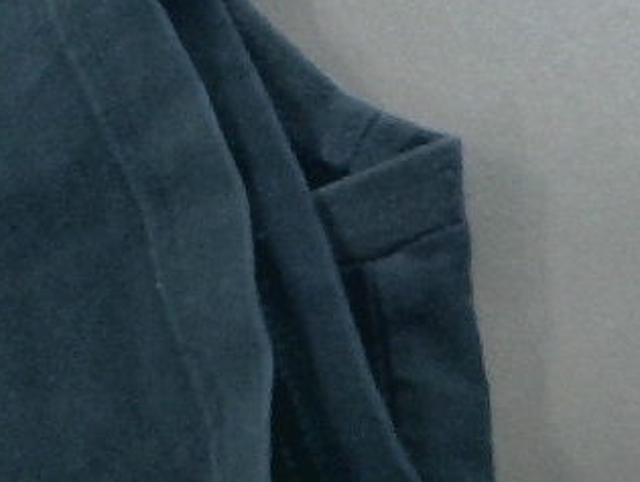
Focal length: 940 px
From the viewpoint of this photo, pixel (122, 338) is 17.7 cm away.
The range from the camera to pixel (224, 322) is 16.6 cm.
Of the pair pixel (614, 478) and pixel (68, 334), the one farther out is pixel (68, 334).
